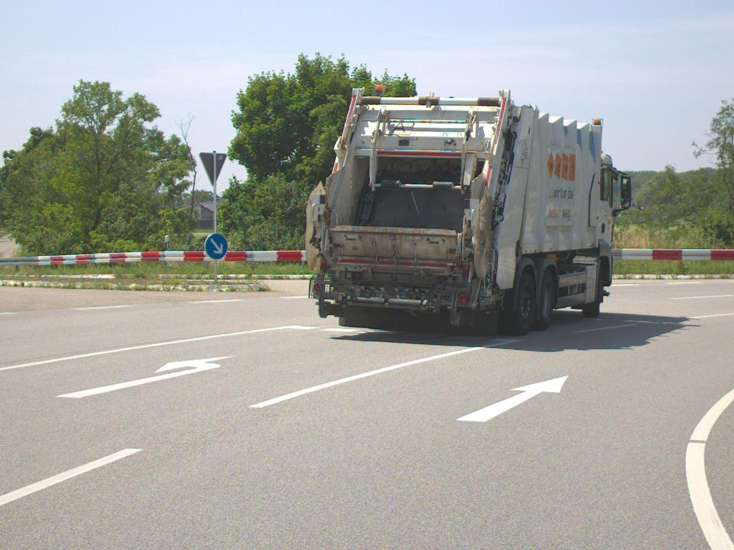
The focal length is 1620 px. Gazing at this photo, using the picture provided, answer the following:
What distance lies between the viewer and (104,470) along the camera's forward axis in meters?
10.3

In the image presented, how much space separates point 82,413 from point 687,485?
212 inches

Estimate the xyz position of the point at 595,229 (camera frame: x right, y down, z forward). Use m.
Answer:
(3.92, -0.77, 27.77)

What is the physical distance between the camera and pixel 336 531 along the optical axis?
8.43m

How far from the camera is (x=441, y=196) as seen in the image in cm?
2367

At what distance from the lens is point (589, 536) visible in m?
8.39

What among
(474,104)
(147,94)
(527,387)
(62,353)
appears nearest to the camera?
(527,387)

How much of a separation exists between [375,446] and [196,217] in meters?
56.4

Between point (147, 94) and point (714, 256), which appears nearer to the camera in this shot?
point (714, 256)

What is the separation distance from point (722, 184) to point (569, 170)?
126 feet

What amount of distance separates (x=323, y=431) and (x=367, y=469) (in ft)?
6.33

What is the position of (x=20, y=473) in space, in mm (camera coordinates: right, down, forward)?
(-2165, 1230, 10146)

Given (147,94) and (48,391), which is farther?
(147,94)

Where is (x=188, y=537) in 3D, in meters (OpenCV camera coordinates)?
(-0.91, 1.33, 8.31)

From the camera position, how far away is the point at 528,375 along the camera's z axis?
17858 millimetres

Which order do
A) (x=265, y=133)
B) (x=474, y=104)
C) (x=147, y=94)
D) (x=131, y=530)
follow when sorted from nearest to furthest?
1. (x=131, y=530)
2. (x=474, y=104)
3. (x=265, y=133)
4. (x=147, y=94)

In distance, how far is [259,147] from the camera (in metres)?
65.8

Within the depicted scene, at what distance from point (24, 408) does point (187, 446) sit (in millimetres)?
2589

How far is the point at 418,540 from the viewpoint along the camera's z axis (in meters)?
8.24

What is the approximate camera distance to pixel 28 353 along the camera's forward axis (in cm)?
1872

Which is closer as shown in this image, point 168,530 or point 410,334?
point 168,530

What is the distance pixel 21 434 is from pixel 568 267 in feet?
49.4

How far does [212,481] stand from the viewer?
10084 millimetres
